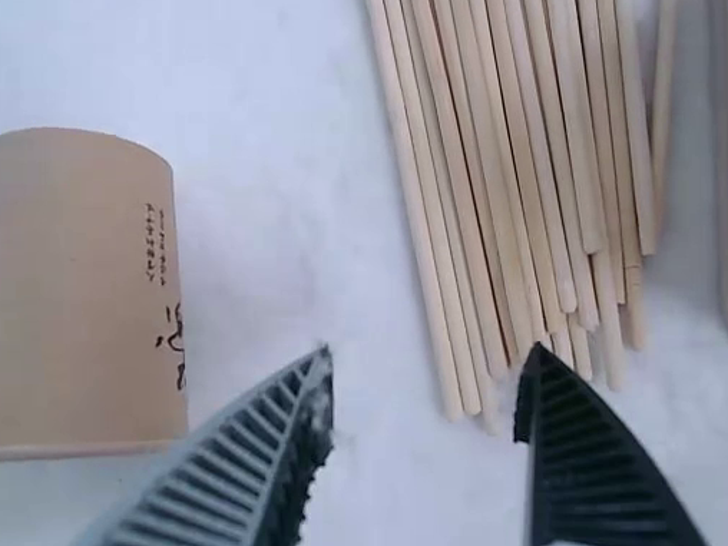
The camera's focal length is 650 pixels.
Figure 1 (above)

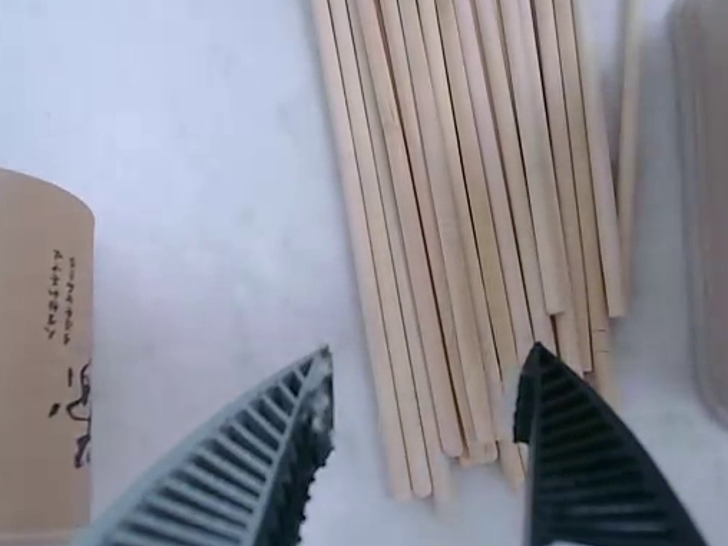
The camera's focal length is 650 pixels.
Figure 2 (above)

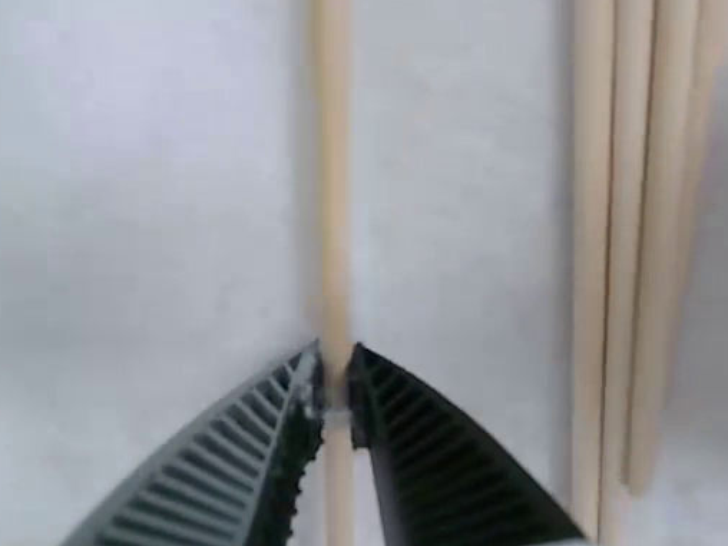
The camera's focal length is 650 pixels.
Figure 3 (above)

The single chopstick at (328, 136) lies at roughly 0.12 meters from the camera.
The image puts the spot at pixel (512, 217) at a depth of 0.13 meters.
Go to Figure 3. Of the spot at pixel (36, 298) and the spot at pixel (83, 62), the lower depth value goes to the spot at pixel (83, 62).
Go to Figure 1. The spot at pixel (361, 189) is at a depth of 0.21 meters.
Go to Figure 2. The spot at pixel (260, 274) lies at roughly 0.19 meters from the camera.
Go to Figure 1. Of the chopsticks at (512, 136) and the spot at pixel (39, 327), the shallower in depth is the spot at pixel (39, 327).
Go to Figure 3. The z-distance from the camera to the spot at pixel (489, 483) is 0.09 meters.
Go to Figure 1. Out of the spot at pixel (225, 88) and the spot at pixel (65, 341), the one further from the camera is the spot at pixel (225, 88).
